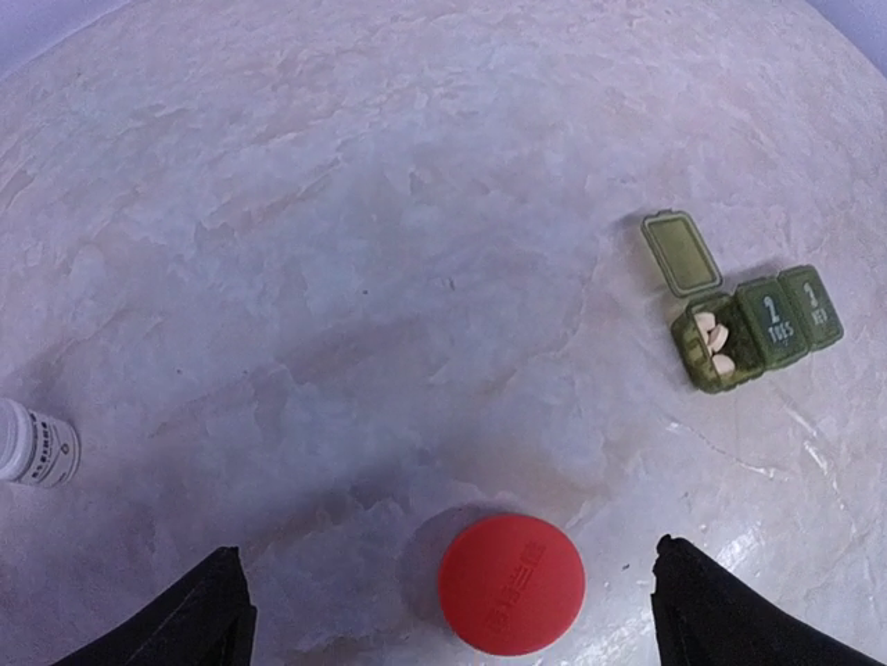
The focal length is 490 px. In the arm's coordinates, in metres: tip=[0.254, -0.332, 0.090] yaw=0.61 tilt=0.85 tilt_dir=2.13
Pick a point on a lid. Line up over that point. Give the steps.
Lid: pixel (513, 575)
Where the gripper would land: (440, 557)
Gap right in the picture ≈ 0.025 m
Gap up in the picture ≈ -0.006 m
Picture right, in the arm's axes = (cos(yaw), sin(yaw)) = (cos(0.61), sin(0.61)) = (0.820, 0.573)
Picture up, in the arm's axes = (-sin(yaw), cos(yaw)) = (-0.573, 0.820)
Move = gap right * picture right + gap up * picture up = 0.025 * (0.820, 0.573) + (-0.006) * (-0.573, 0.820) = (0.024, 0.009) m
New position = tip + move = (0.254, -0.332) + (0.024, 0.009) = (0.278, -0.323) m
Length of the move = sqrt(0.024^2 + 0.009^2) = 0.026 m
Lined up already (within 0.02 m)? 0.026 >= 0.02, so no
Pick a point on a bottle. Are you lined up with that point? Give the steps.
Bottle: pixel (38, 444)
Where the gripper would land: (440, 557)
Gap right in the picture ≈ -0.170 m
Gap up in the picture ≈ 0.030 m
Picture right, in the arm's axes = (cos(yaw), sin(yaw)) = (cos(0.61), sin(0.61)) = (0.820, 0.573)
Picture up, in the arm's axes = (-sin(yaw), cos(yaw)) = (-0.573, 0.820)
Move = gap right * picture right + gap up * picture up = -0.170 * (0.820, 0.573) + 0.030 * (-0.573, 0.820) = (-0.157, -0.073) m
New position = tip + move = (0.254, -0.332) + (-0.157, -0.073) = (0.097, -0.405) m
Length of the move = sqrt((-0.157)^2 + (-0.073)^2) = 0.173 m
Lined up (within 0.02 m)? 0.173 >= 0.02, so no
